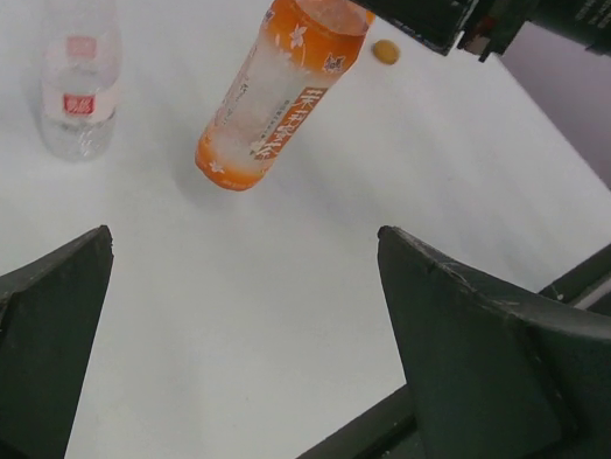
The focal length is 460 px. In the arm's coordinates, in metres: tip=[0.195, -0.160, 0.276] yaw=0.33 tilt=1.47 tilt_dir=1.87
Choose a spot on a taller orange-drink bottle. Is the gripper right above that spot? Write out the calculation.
Taller orange-drink bottle: pixel (268, 109)
Going straight down, the gripper lands at: (153, 381)
Gap right in the image ≈ 0.047 m
Gap up in the image ≈ 0.155 m
Image right, in the arm's axes = (cos(yaw), sin(yaw)) = (cos(0.33), sin(0.33)) = (0.946, 0.324)
Image up, in the arm's axes = (-sin(yaw), cos(yaw)) = (-0.324, 0.946)
Move = gap right * image right + gap up * image up = 0.047 * (0.946, 0.324) + 0.155 * (-0.324, 0.946) = (-0.006, 0.162) m
New position = tip + move = (0.195, -0.160) + (-0.006, 0.162) = (0.189, 0.002) m
Length of the move = sqrt((-0.006)^2 + 0.162^2) = 0.162 m
Lined up (within 0.02 m)? 0.162 >= 0.02, so no
